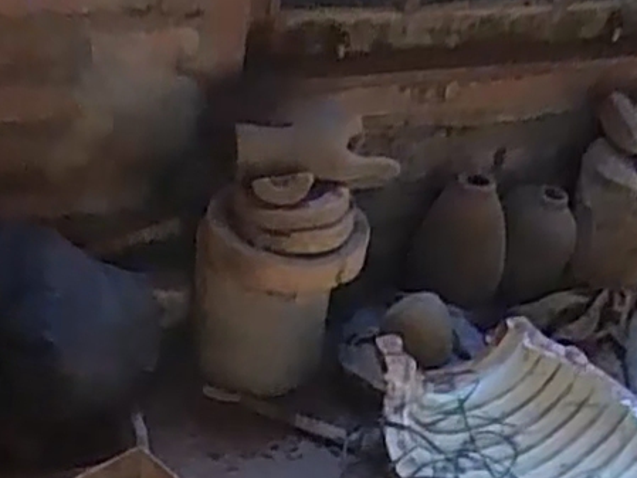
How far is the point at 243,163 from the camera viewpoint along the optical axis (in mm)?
1076

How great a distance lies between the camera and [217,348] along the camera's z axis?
1.14 m

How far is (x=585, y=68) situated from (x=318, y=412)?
0.64 m

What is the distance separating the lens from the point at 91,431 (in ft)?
3.14

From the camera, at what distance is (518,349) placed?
1.15m

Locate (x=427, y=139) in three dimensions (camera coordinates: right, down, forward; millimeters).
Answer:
(146, -131, 1340)

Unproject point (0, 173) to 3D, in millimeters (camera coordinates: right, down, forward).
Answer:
(-363, -72, 1056)

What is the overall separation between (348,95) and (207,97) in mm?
182

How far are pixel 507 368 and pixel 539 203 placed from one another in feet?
1.00

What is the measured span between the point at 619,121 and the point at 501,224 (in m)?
0.27

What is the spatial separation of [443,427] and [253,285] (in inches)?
11.26

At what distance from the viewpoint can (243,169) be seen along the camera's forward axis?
42.45 inches

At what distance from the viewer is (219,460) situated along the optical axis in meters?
1.10

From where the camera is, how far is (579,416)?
1.11 metres

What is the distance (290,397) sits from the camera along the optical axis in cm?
120.1

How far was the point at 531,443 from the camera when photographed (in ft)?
3.68

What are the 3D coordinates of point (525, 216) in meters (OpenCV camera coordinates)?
(0.290, -0.026, 1.376)

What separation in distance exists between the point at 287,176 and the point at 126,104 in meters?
0.22
